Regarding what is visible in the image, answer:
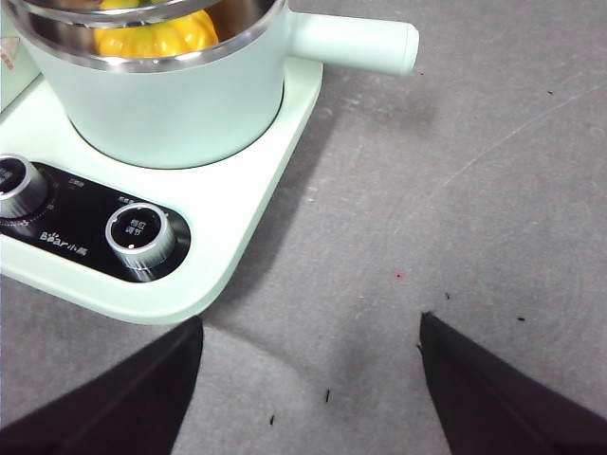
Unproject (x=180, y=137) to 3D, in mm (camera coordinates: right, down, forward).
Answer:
(-78, -53, 256)

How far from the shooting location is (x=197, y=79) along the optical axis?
22.2cm

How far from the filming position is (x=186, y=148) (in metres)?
0.264

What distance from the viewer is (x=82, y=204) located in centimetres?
26.0

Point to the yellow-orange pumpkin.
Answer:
[156, 33]

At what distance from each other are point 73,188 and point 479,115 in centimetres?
34.2

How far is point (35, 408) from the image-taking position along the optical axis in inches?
10.07

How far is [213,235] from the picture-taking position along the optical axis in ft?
0.849

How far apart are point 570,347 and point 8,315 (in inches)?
14.97

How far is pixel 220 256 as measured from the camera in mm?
252

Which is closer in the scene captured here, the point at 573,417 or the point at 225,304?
the point at 573,417

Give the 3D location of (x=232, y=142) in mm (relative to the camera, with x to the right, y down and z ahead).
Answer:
(-51, -55, 279)

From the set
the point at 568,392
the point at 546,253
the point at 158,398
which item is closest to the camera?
the point at 158,398

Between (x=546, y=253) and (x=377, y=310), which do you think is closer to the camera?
(x=377, y=310)

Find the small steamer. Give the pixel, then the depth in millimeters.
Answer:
(171, 94), 225 millimeters

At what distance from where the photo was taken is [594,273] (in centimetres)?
32.9

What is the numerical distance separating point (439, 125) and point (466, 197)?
0.256 ft

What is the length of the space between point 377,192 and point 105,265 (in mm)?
208

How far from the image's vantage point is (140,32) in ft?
0.878
